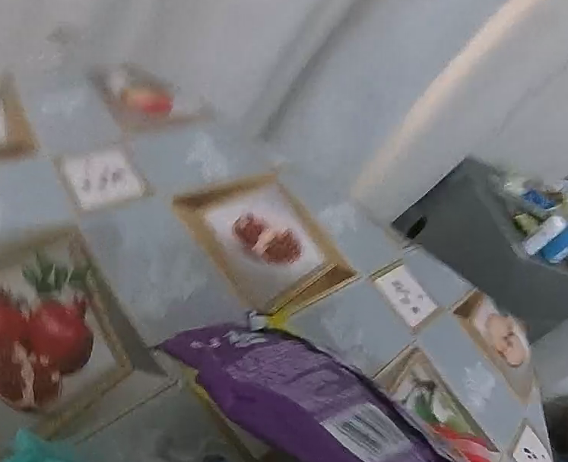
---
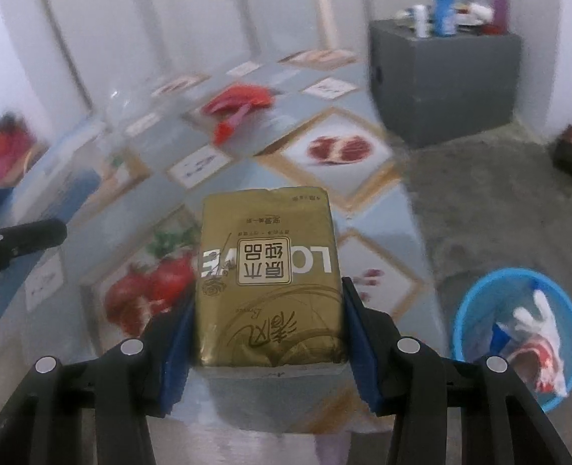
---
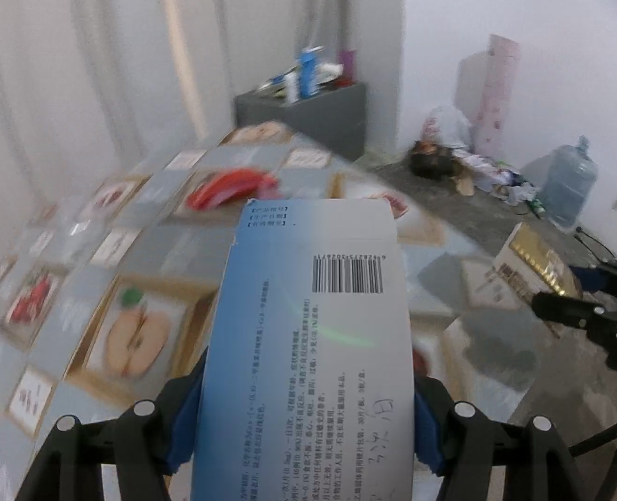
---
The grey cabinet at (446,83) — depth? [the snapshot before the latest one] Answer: 81.2 centimetres.
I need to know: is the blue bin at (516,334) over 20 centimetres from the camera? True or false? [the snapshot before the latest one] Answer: true
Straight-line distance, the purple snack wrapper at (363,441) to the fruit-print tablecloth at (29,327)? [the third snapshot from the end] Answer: Roughly 21.0 centimetres.
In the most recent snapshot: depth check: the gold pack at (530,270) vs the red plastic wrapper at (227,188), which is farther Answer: The red plastic wrapper.
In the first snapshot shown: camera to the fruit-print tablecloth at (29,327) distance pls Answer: The depth is 25.1 centimetres.
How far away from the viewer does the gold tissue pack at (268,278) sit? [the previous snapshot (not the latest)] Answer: Looks like 10.2 centimetres.
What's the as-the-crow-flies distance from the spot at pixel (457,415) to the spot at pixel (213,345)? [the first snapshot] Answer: ~27.2 centimetres
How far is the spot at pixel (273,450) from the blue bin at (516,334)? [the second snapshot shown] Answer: Somewhere around 44.4 centimetres.
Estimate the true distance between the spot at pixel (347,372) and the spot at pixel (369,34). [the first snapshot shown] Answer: Just about 90.3 centimetres.
